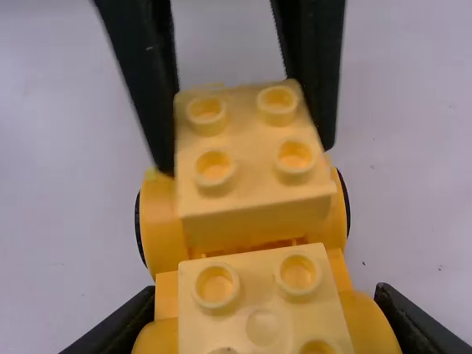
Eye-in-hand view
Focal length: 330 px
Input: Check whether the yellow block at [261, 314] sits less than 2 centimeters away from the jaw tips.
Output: No.
